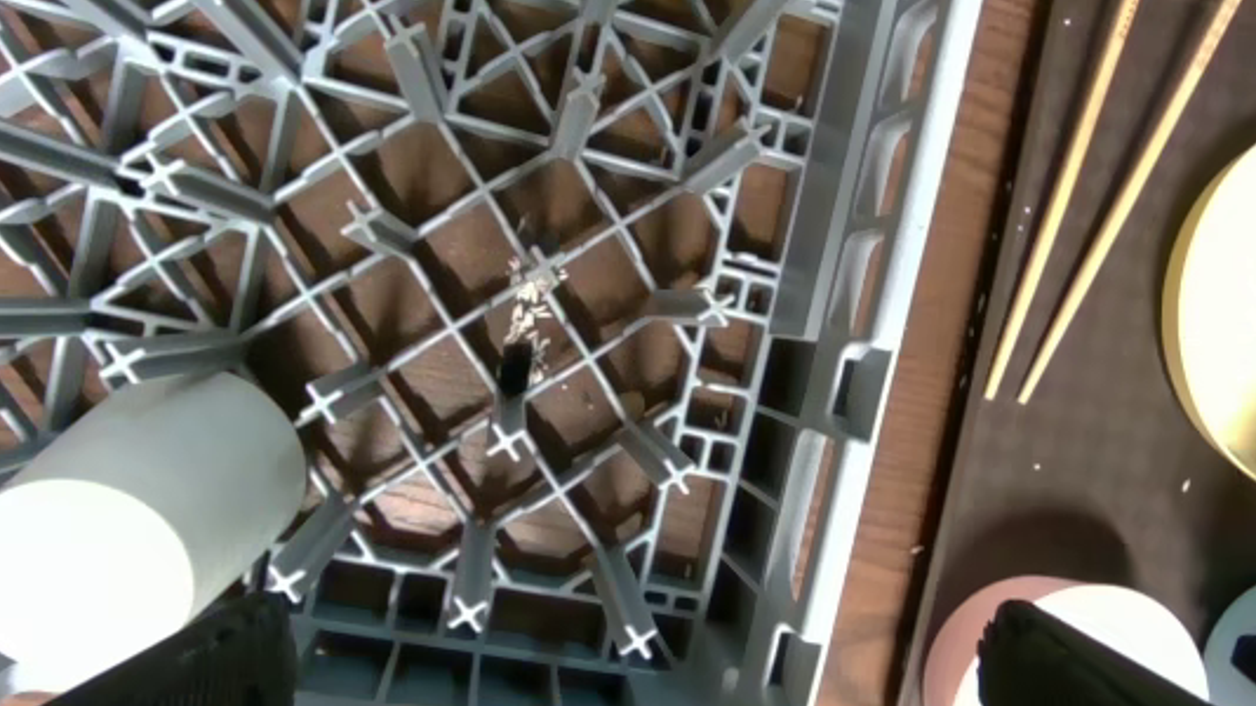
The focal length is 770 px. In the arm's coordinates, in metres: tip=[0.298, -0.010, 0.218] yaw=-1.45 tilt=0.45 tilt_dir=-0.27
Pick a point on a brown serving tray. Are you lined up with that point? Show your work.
Brown serving tray: at (1097, 497)
Where the gripper would land: (536, 423)
Offset right in the image ≈ 0.266 m
Offset up in the image ≈ -0.036 m
Image right, in the arm's axes = (cos(yaw), sin(yaw)) = (cos(-1.45), sin(-1.45)) = (0.121, -0.993)
Image up, in the arm's axes = (-sin(yaw), cos(yaw)) = (0.993, 0.121)
Move = offset right * image right + offset up * image up = 0.266 * (0.121, -0.993) + (-0.036) * (0.993, 0.121) = (-0.004, -0.268) m
New position = tip + move = (0.298, -0.010) + (-0.004, -0.268) = (0.294, -0.278) m
Distance to move = sqrt((-0.004)^2 + (-0.268)^2) = 0.268 m
Lined up (within 0.02 m)? 0.268 >= 0.02, so no
